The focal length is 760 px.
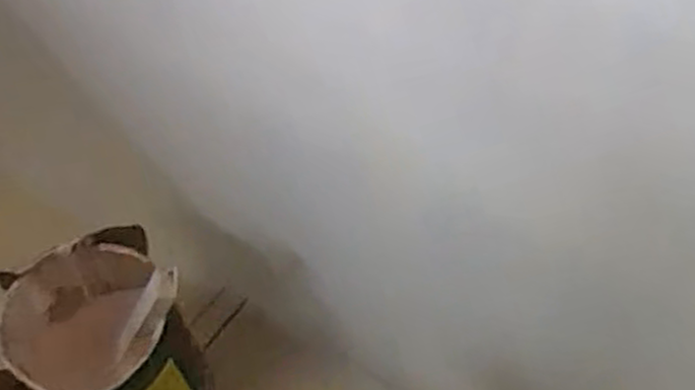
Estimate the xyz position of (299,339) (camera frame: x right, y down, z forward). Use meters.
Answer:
(-0.058, 0.183, 0.979)

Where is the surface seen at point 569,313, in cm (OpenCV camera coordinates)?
(26.1, 13.8, 87.9)

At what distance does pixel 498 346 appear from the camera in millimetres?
911

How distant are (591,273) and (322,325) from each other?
1.116 feet

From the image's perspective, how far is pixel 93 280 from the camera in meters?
0.887

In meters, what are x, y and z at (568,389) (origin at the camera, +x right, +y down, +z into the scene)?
(0.257, 0.224, 0.873)

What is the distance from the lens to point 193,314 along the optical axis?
0.999 meters

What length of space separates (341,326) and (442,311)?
0.132 meters

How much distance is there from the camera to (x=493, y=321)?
910 mm

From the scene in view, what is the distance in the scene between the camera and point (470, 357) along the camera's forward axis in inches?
36.23

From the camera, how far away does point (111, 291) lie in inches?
35.08

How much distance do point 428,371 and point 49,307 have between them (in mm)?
445

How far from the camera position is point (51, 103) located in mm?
1307

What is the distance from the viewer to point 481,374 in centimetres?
91.3

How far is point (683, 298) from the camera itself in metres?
0.804
